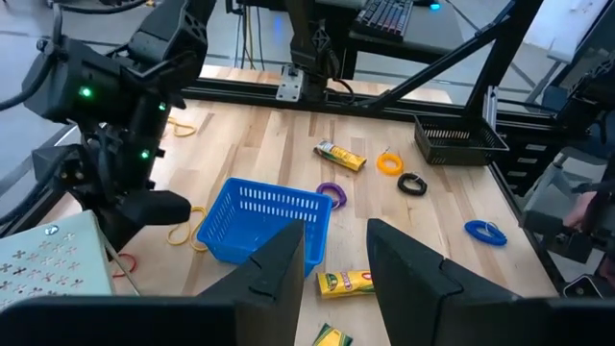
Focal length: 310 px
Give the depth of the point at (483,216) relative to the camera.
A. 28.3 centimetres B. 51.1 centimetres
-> B
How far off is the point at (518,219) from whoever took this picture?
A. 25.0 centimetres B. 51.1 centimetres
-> B
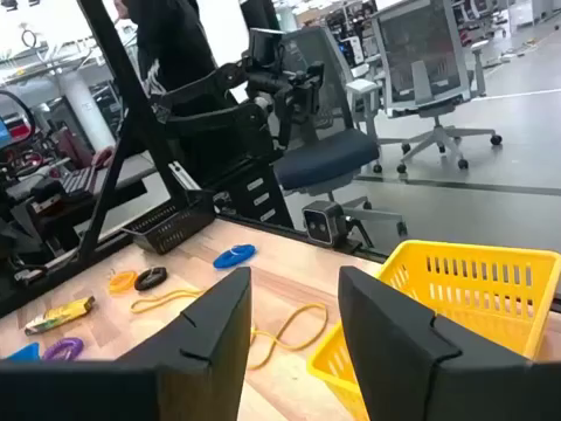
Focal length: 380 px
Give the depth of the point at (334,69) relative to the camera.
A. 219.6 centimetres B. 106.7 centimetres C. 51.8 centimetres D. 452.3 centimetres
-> A
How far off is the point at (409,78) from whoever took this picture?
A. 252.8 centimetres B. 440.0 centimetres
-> A
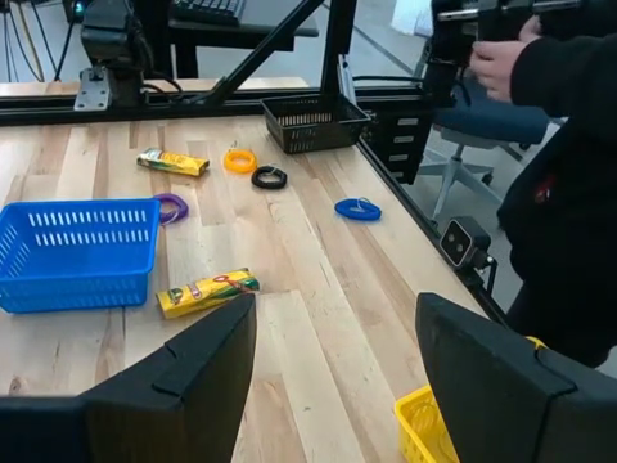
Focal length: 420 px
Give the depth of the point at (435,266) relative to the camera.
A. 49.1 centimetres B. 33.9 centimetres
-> A
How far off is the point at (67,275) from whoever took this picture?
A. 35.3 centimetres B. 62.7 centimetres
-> A
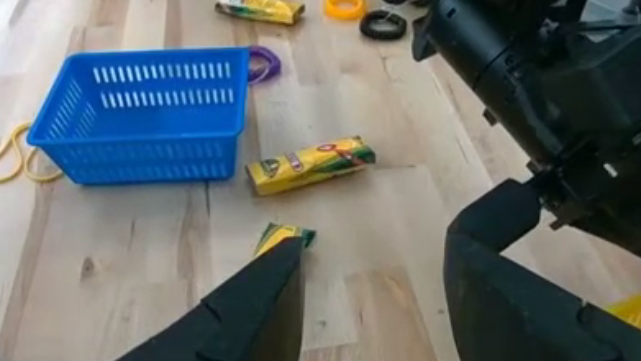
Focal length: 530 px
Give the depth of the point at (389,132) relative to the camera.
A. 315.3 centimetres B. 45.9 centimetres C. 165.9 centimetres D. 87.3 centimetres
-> B
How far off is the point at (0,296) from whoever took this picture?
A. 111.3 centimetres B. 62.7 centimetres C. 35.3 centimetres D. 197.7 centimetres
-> C
